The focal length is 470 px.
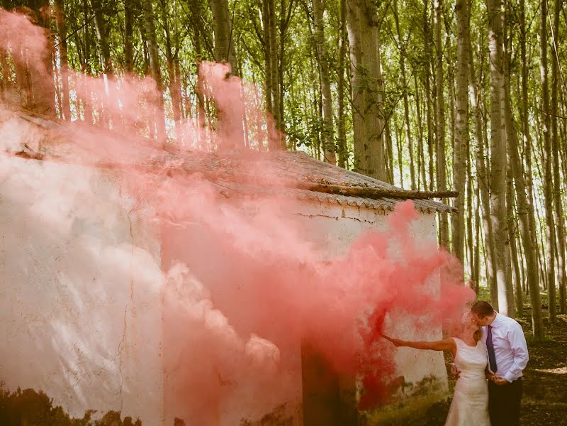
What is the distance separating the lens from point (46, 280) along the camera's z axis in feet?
19.7

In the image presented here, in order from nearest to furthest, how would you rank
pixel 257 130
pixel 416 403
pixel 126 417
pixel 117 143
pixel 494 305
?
pixel 126 417
pixel 117 143
pixel 416 403
pixel 494 305
pixel 257 130

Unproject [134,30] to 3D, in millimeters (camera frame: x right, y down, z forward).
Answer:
(-5396, -6601, 17141)

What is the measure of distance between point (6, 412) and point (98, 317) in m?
2.11

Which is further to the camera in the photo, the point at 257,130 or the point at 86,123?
the point at 257,130

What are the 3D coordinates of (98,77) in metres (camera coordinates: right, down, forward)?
(-5.71, -4.16, 14.60)

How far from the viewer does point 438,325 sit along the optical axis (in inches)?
335

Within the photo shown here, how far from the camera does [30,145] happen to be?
6039mm

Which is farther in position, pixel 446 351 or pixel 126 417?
pixel 446 351

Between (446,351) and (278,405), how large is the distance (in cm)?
753

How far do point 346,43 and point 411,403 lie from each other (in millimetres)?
11349

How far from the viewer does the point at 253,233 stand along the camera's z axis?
6.39 m

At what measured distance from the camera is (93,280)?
5715 mm

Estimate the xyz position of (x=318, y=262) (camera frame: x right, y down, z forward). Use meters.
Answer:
(0.51, 0.72, 6.90)

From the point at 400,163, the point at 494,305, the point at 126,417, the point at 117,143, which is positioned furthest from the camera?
the point at 400,163

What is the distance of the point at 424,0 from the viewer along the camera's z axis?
15.3 m

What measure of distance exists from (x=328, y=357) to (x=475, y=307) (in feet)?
8.48

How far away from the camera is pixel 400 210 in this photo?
25.8ft

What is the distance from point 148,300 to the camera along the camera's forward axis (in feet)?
17.6

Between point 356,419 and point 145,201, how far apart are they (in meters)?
4.18

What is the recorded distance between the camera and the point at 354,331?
6867mm

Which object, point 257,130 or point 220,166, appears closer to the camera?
point 220,166

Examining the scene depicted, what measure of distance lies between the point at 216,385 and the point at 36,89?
21.4 ft
